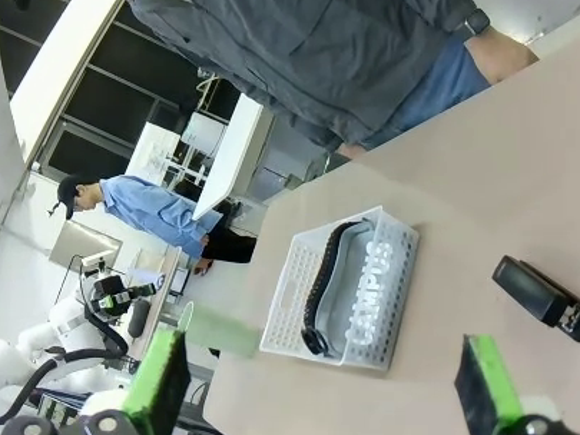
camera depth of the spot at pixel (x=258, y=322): 1131 mm
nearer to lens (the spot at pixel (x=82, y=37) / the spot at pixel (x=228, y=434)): The spot at pixel (x=228, y=434)
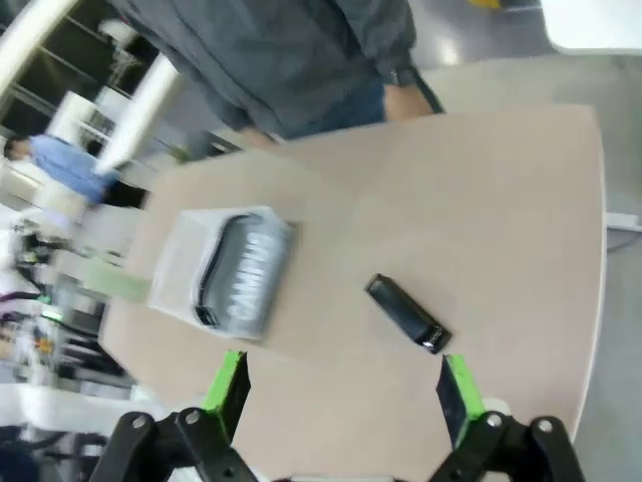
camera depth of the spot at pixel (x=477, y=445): 100 mm
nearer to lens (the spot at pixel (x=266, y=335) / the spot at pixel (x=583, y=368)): The spot at pixel (x=583, y=368)
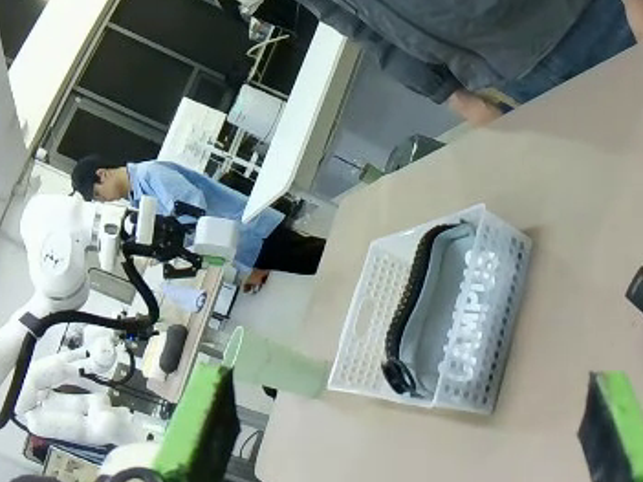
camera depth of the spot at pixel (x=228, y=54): 5404 mm
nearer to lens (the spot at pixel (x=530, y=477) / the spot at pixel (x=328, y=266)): The spot at pixel (x=530, y=477)
